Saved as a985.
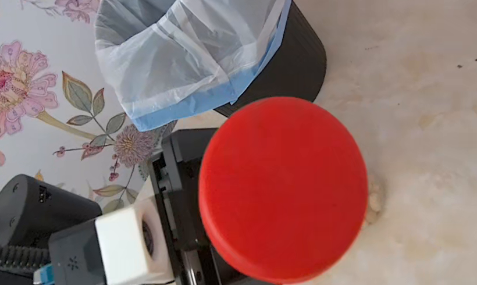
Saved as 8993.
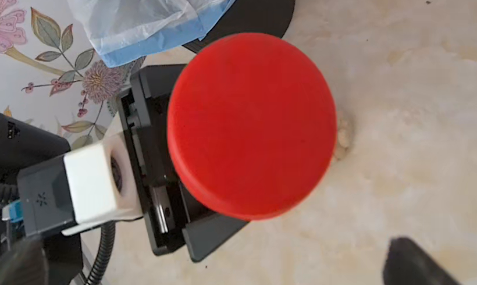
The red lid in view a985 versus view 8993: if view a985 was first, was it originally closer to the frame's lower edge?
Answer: yes
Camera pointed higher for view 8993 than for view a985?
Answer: no
